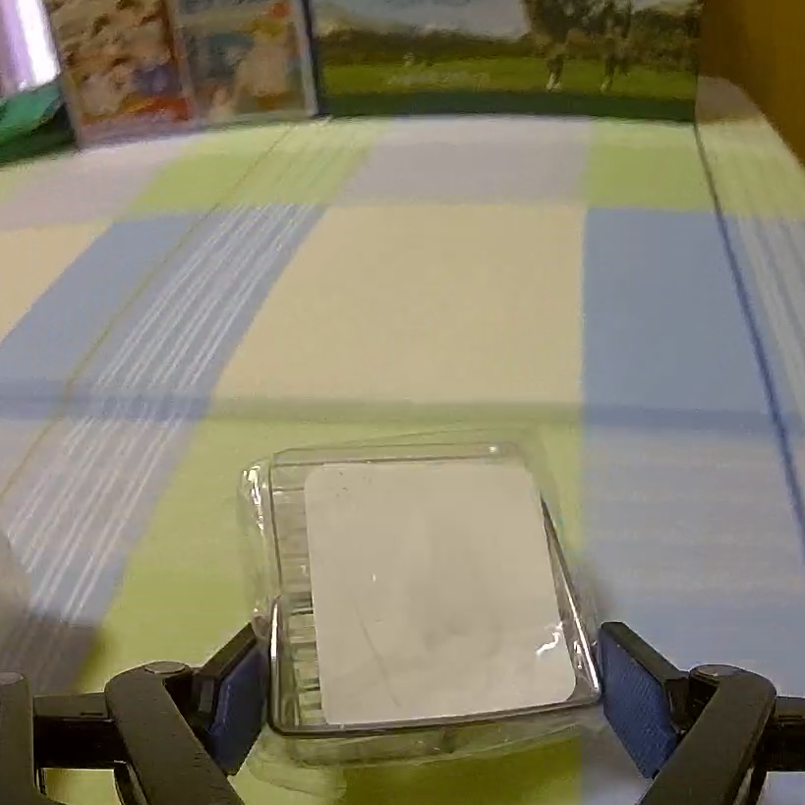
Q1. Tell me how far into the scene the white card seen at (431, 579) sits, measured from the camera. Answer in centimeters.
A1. 13.0 centimeters

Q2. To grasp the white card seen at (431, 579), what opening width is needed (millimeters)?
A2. 44 millimeters

